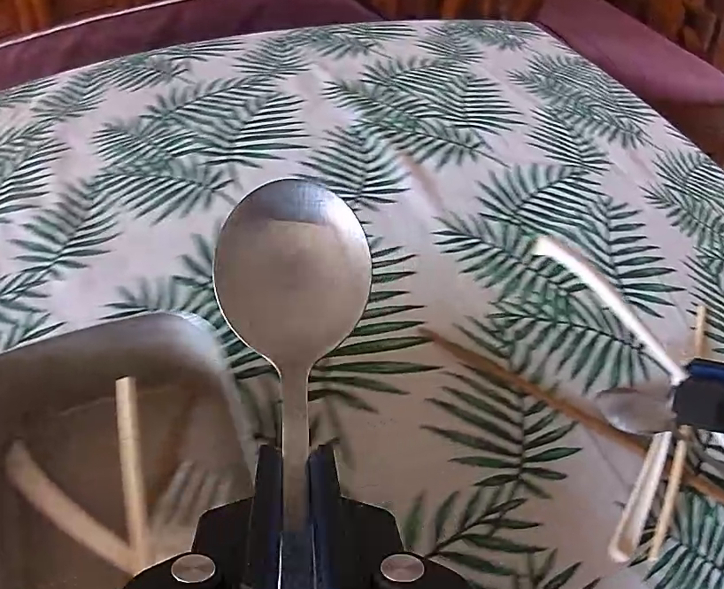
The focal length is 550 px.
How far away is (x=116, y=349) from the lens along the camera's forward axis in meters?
0.218

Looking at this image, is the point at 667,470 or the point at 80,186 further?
the point at 80,186

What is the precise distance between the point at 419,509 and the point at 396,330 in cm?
10.1

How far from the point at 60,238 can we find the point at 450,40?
1.601 ft

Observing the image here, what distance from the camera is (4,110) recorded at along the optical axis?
44.6 centimetres

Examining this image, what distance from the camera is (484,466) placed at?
0.243m

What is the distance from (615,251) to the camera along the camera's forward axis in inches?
14.13

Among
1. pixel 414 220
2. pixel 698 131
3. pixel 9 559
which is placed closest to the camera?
pixel 9 559

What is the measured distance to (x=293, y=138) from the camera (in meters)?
0.412

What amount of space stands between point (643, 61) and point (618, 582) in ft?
3.342

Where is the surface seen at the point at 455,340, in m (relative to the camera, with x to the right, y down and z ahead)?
(0.051, 0.024, 0.292)

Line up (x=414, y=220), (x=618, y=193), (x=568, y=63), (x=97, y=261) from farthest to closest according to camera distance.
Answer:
(x=568, y=63), (x=618, y=193), (x=414, y=220), (x=97, y=261)

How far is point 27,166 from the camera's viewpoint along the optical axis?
0.378 meters

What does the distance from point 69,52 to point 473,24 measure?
2.238 feet

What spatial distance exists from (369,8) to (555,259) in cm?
82.4

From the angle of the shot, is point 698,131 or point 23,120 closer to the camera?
point 23,120

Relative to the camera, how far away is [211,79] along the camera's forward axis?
1.585 ft

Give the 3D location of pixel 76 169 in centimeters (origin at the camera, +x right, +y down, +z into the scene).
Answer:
(-22.0, -10.1, 37.6)

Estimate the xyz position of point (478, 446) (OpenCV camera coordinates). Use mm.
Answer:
(57, 72, 250)

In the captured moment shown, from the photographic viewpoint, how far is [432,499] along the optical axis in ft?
0.757

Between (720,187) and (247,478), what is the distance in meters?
0.501

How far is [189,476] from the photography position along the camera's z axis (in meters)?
0.224

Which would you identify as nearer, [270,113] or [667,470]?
[667,470]
